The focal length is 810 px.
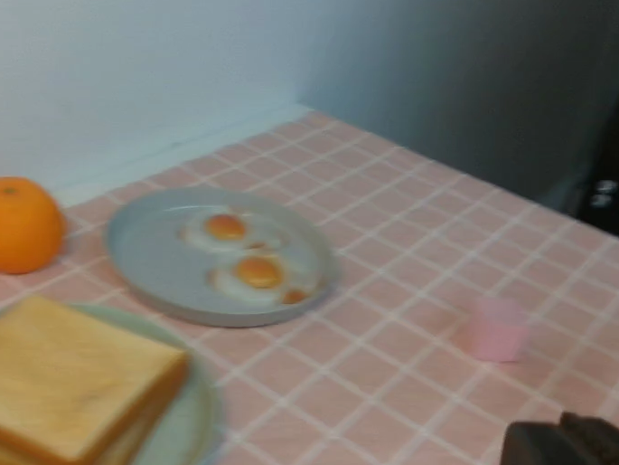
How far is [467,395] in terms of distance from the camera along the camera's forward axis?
635mm

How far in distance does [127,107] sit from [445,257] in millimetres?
342

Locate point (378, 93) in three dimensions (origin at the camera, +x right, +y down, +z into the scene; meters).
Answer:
(0.092, -0.187, 1.129)

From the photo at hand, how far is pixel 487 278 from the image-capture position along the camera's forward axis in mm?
803

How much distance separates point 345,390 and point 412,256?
23.9 centimetres

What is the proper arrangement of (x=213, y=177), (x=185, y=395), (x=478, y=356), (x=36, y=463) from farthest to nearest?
(x=213, y=177) > (x=478, y=356) > (x=185, y=395) > (x=36, y=463)

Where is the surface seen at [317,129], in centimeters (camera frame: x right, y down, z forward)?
(1.0, -12.9, 104.3)

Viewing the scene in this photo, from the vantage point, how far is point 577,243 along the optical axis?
2.961ft

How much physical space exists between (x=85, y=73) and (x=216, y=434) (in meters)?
0.344

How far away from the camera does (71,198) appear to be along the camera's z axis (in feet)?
2.428

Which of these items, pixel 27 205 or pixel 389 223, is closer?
pixel 27 205

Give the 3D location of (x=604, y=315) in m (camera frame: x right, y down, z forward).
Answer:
(0.264, 0.075, 0.761)

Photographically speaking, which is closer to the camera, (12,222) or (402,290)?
(12,222)

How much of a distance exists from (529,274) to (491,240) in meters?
0.069

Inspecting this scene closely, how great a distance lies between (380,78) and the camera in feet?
3.659

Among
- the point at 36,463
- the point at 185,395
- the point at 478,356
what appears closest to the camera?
the point at 36,463

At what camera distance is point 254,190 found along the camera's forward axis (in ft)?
2.799

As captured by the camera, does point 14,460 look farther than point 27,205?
No

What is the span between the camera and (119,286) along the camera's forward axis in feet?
2.117

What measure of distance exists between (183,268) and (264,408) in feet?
0.560

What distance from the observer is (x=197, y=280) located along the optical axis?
2.211 feet

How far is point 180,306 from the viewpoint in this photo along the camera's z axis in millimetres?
613

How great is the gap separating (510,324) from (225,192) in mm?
286
